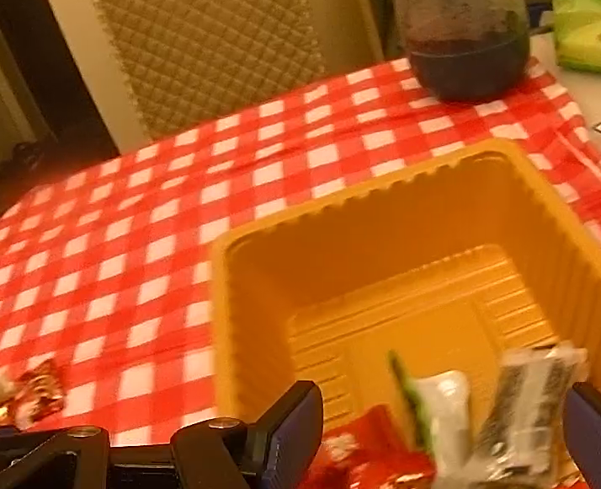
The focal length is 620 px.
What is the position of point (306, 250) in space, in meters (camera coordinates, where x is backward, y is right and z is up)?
(-0.421, 0.004, -0.004)

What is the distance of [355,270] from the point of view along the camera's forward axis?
0.426m

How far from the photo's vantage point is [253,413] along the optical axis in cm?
31.8

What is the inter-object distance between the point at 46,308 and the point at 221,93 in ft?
2.720

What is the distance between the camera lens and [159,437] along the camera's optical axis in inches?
15.57

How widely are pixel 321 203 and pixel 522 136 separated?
209 mm

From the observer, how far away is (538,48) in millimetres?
644

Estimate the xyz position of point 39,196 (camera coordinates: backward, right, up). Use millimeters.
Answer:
(-787, -350, 61)

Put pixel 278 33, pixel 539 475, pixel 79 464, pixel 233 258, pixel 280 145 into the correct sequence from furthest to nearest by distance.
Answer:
1. pixel 278 33
2. pixel 280 145
3. pixel 233 258
4. pixel 539 475
5. pixel 79 464

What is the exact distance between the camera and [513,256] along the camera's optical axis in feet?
1.304

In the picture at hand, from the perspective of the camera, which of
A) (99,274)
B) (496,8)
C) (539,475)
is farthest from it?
(99,274)

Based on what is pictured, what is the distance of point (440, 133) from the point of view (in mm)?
555

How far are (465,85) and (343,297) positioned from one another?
0.854 ft

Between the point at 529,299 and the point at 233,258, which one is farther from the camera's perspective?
the point at 233,258

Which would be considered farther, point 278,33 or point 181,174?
point 278,33

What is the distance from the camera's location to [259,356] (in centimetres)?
36.4

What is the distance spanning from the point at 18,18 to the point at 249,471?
347.7 cm

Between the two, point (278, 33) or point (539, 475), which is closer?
point (539, 475)

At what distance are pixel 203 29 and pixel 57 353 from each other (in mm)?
902

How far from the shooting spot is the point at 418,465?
0.271m

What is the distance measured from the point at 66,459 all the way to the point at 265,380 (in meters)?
0.271

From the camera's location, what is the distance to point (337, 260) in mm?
423

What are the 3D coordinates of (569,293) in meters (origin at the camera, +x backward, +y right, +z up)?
(-0.321, 0.145, -0.027)
